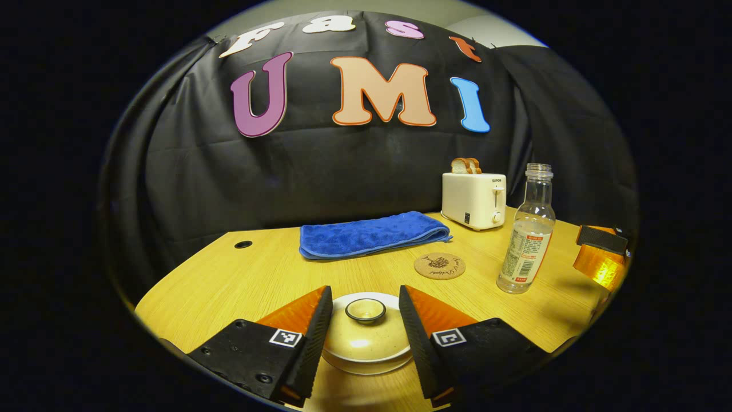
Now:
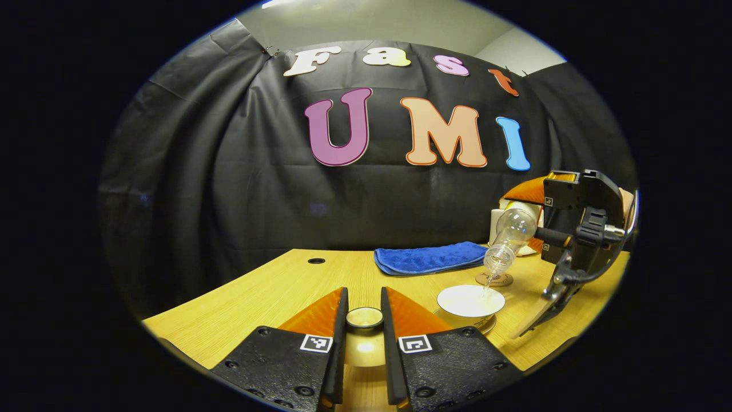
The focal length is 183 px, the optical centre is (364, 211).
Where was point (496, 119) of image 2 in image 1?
[450, 79]
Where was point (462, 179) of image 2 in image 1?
[405, 139]
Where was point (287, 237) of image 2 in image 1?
[221, 220]
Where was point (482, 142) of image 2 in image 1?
[431, 100]
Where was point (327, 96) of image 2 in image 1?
[253, 68]
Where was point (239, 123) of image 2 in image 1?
[169, 112]
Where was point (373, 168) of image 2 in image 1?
[297, 133]
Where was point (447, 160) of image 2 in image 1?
[385, 118]
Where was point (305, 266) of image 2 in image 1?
[230, 252]
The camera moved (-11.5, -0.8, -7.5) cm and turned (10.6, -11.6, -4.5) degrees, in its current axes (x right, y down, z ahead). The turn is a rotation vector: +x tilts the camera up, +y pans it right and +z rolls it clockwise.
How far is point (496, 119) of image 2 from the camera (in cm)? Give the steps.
In image 1: (450, 79)
Lens distortion: too large to triangulate
Estimated depth ≈ 58.3 cm
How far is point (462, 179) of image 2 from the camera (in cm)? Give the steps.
In image 1: (405, 139)
Lens distortion: too large to triangulate
Estimated depth ≈ 62.2 cm
